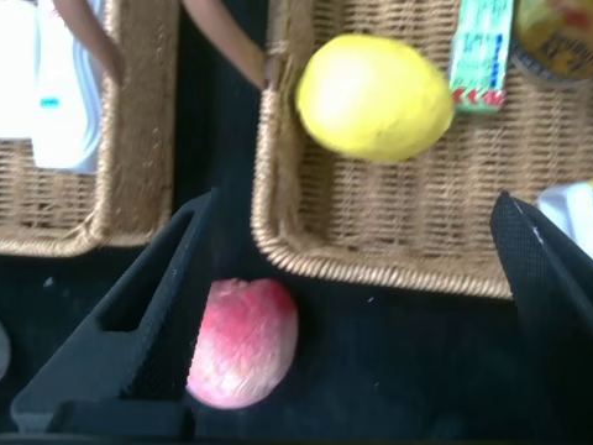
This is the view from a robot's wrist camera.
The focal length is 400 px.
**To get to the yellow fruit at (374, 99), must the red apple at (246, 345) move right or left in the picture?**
Right

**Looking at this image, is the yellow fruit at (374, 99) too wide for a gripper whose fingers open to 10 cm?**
No

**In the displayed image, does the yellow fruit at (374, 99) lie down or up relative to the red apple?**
Up

